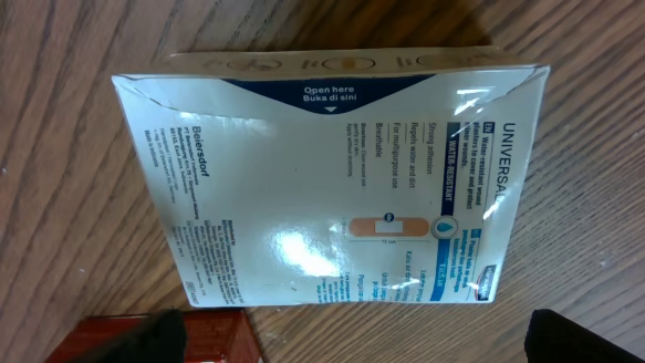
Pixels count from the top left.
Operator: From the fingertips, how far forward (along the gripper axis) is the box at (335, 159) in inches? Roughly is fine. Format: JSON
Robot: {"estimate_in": 1}
